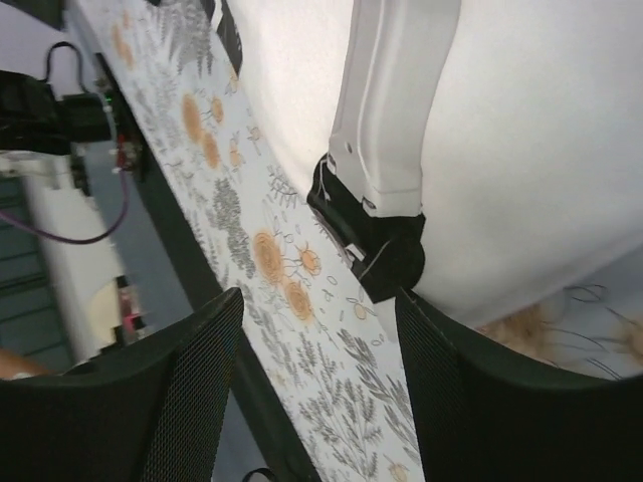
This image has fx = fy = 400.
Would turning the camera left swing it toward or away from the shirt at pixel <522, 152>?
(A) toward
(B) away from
(B) away from
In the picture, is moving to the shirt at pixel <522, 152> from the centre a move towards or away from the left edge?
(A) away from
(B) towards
(A) away from
